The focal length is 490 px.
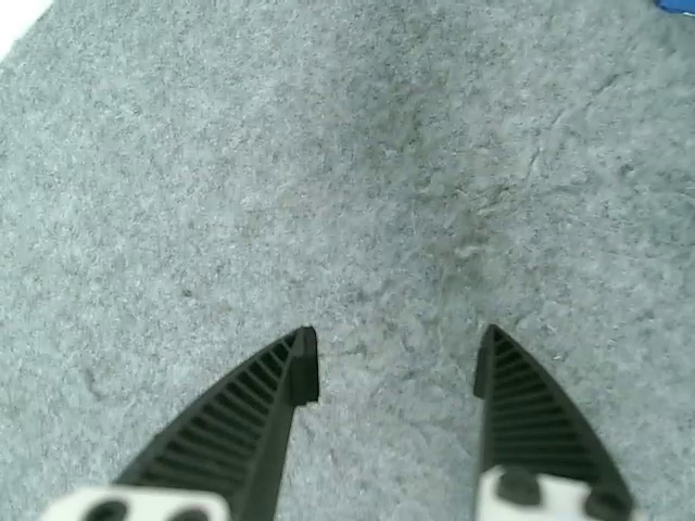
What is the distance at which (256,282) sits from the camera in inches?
11.94

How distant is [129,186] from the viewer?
1.057ft

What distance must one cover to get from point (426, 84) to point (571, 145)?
8.9 centimetres

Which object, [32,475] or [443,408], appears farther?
[32,475]

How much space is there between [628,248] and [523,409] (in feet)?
0.677

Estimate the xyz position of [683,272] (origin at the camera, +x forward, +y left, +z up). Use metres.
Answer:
(0.259, -0.178, -0.006)

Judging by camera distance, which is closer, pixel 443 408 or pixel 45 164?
pixel 443 408

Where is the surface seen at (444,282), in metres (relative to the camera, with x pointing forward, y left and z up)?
(0.281, -0.057, -0.012)

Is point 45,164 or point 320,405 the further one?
point 45,164

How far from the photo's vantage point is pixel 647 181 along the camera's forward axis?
0.263 metres

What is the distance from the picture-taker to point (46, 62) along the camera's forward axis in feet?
1.108

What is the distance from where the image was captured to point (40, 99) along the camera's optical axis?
1.107ft

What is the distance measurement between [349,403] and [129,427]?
14.4 centimetres

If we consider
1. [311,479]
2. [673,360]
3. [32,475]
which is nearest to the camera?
[673,360]

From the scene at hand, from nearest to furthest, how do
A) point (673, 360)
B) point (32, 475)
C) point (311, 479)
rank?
point (673, 360) < point (311, 479) < point (32, 475)

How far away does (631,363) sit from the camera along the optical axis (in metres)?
0.262

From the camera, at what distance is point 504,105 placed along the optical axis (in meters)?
0.279

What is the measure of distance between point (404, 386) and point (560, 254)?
115 mm

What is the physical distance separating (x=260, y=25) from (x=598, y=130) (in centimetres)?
21.0

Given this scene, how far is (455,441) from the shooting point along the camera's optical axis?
27.8 centimetres

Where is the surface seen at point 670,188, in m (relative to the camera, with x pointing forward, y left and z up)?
(0.261, -0.173, 0.039)

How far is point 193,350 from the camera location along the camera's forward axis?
1.016ft

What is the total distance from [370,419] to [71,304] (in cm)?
21.1
